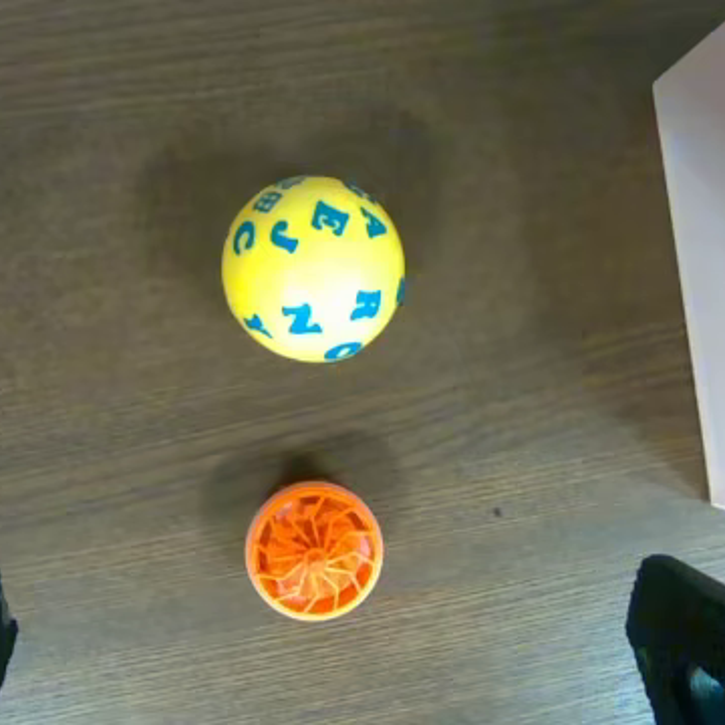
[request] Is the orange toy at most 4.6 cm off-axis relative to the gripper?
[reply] No
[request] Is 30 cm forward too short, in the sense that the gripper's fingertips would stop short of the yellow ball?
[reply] No
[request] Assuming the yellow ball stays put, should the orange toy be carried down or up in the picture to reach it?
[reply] up
